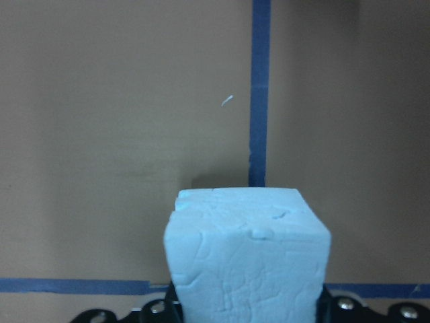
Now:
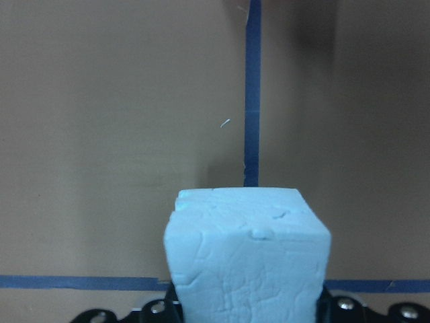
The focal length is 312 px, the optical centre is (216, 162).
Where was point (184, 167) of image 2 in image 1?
[178, 153]
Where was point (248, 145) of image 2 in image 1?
[255, 127]
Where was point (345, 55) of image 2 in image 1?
[374, 16]
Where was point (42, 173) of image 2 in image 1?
[12, 161]
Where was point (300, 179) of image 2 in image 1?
[316, 168]
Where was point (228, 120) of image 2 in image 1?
[231, 96]
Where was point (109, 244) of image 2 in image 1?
[93, 243]
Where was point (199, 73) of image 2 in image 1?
[195, 39]
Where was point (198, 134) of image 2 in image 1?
[194, 115]
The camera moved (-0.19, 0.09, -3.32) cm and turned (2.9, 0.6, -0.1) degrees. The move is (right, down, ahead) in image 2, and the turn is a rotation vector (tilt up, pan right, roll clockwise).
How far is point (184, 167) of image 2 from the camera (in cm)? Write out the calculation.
Match in image 1: (178, 153)
Lens distortion: small
Without the rotation = (178, 153) rotated by (-2.9, -0.6, 0.1) degrees = (175, 169)
Disparity in x = 175 − 184 = -9 px, too small to triangulate
Depth by eye ≈ 21.2 cm
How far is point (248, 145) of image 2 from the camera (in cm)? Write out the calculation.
Match in image 1: (255, 127)
Lens distortion: small
Without the rotation = (255, 127) rotated by (-2.9, -0.6, 0.1) degrees = (252, 143)
Disparity in x = 252 − 248 = 4 px, too small to triangulate
Depth by eye ≈ 21.0 cm
